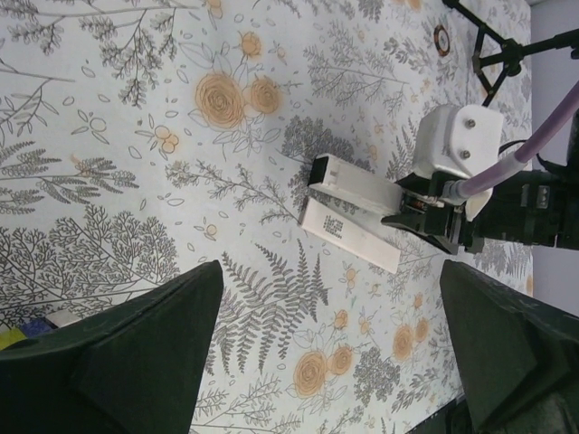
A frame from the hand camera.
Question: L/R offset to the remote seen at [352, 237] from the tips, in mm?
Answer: 16 mm right.

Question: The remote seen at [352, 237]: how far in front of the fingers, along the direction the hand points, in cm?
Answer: 15.3 cm.

